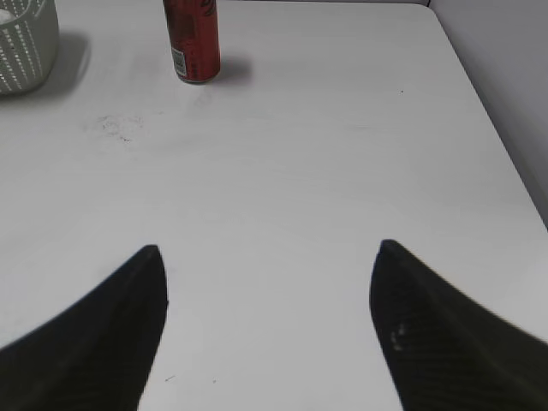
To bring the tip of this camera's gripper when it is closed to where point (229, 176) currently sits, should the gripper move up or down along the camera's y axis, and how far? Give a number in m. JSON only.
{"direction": "up", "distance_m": 0.038}

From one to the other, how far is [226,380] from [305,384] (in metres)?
0.056

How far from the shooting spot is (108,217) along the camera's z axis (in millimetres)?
382

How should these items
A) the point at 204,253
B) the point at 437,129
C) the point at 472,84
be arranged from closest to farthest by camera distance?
the point at 204,253 → the point at 437,129 → the point at 472,84

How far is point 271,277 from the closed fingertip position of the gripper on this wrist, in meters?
0.235

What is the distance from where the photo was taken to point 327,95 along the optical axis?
1.645 feet

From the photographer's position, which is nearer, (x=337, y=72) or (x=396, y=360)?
(x=396, y=360)

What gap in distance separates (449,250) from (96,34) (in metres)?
0.501

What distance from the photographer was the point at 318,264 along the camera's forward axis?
361mm

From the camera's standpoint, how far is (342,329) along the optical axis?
12.90 inches

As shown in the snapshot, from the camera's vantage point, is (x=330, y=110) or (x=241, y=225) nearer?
(x=241, y=225)

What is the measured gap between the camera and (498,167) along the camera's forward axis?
1.448 feet

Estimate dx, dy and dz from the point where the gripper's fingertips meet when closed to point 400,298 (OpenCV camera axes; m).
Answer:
(0.030, 0.000, -0.022)

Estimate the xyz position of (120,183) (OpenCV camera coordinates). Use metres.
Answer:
(-0.150, -0.006, 0.406)

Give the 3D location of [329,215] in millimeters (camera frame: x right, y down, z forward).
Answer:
(50, 24, 393)

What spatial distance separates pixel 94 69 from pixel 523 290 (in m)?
0.510

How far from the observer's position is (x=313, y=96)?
49.9 centimetres

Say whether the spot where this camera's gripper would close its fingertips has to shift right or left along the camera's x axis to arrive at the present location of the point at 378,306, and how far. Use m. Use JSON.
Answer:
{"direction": "right", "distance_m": 0.029}

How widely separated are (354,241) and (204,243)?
0.438 ft

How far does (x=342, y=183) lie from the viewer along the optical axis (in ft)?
1.372

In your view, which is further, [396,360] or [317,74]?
[317,74]

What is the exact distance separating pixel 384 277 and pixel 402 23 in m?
0.582

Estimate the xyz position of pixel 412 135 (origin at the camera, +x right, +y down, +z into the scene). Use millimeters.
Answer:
(151, -60, 465)

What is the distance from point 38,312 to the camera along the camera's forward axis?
0.326 metres

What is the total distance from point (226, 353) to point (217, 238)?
10.0 cm

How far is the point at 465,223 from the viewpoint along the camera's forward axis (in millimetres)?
395

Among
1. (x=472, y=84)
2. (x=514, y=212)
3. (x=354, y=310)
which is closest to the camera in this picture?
(x=354, y=310)
